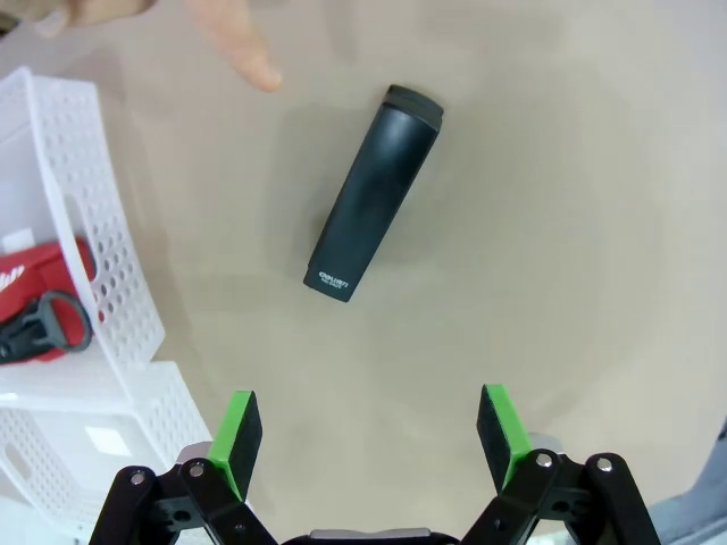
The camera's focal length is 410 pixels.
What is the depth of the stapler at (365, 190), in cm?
18.8
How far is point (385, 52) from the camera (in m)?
0.202
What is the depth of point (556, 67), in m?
0.195
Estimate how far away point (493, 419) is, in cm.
11.7
